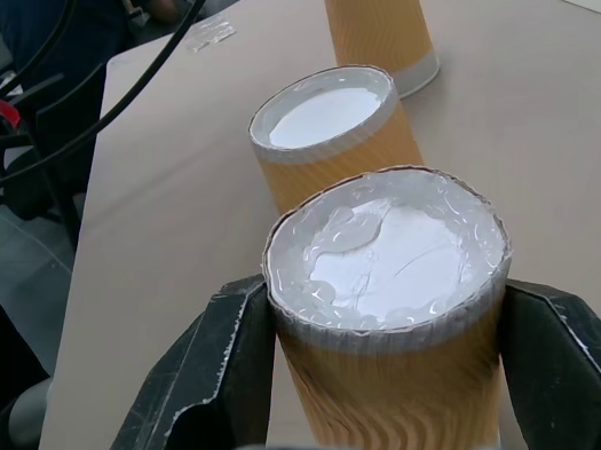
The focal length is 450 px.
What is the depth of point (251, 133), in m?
0.159
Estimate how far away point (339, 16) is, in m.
0.275
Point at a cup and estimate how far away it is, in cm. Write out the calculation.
Location: (387, 266)
Edge pixels: (277, 323), (496, 326)
Size in the image = sqrt((496 - 277)^2 + (326 - 323)^2) = 219 px
Physical size: about 4.3 cm
Distance = focal length * physical size / size in the image = 450 * 4.3 / 219 = 8.8 cm
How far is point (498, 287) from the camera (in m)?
0.085
